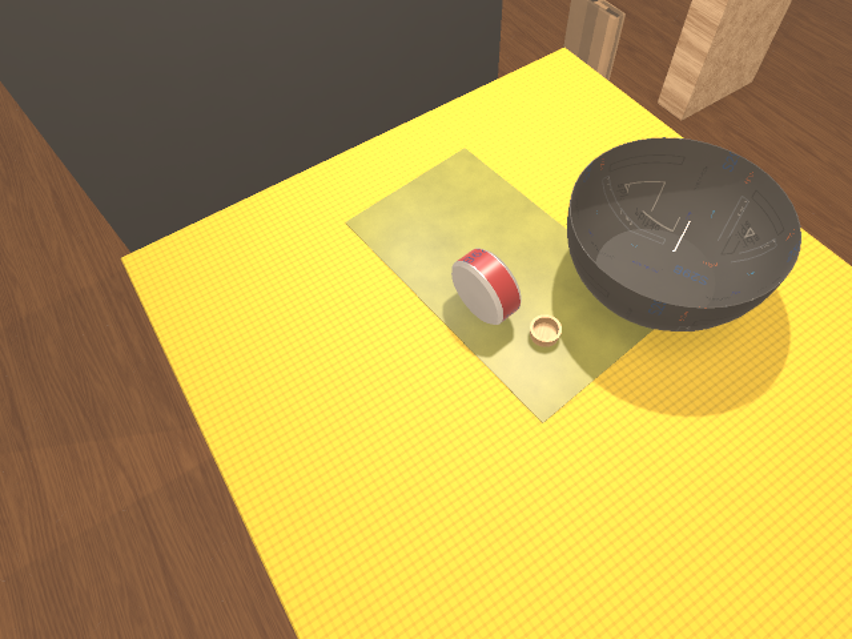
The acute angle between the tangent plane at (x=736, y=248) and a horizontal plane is 53 degrees.
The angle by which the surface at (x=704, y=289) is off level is 0 degrees.
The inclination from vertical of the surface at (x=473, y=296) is 0 degrees.
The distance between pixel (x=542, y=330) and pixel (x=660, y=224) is 0.22 metres.
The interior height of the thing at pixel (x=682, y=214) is 0.11 metres.
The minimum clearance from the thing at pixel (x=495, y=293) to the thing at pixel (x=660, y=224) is 0.07 metres.
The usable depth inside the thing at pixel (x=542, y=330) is 0.01 metres.
